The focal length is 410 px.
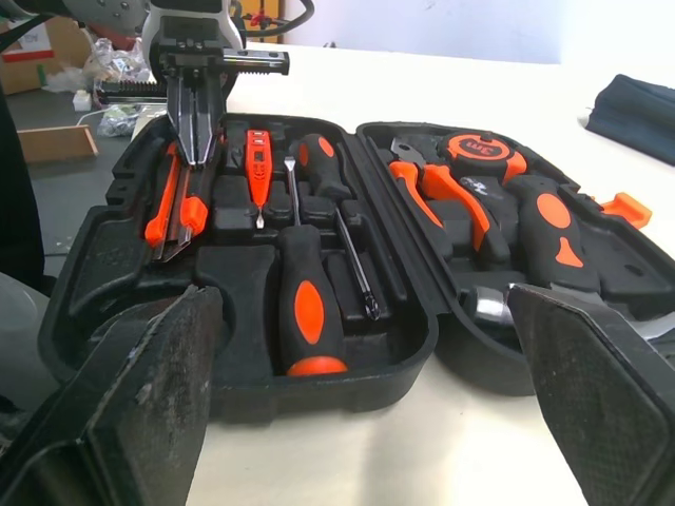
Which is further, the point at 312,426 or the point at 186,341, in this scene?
the point at 312,426

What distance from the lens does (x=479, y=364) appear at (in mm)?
173

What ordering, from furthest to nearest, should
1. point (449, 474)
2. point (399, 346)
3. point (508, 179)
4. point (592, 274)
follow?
point (508, 179)
point (592, 274)
point (399, 346)
point (449, 474)

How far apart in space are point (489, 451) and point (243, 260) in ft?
0.431

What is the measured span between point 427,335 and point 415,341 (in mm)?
10

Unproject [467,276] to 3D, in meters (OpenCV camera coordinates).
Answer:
(0.068, 0.014, 0.217)

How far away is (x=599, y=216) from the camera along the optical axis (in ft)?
0.842

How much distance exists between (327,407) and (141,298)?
0.095 meters

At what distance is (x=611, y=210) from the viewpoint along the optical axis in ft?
0.955

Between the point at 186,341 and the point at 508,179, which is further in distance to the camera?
the point at 508,179

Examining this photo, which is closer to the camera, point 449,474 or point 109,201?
point 449,474

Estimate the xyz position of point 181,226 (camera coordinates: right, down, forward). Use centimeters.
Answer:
(-7.7, -1.2, 20.7)

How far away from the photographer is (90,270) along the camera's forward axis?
17.7 centimetres

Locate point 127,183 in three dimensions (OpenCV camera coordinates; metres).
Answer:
(-0.112, -0.035, 0.221)

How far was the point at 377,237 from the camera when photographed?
224mm

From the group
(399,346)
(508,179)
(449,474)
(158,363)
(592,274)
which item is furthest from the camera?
(508,179)

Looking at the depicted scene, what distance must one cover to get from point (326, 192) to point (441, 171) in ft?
0.304

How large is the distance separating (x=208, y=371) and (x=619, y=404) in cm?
7.5

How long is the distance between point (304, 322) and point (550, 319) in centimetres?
10.3

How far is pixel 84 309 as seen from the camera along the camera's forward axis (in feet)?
0.533

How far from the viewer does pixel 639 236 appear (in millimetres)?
241

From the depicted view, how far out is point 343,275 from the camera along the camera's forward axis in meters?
0.208

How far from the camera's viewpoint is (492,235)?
0.783 feet
